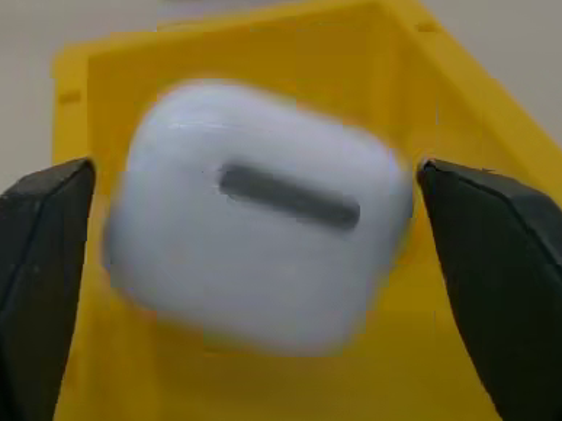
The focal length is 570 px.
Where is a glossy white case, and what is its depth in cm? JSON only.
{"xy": [257, 214], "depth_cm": 9.6}
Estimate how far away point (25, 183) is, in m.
0.092
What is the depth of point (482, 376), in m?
0.081
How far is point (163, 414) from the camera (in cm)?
15.9
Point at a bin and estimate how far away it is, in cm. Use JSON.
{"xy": [465, 112], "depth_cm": 14.1}
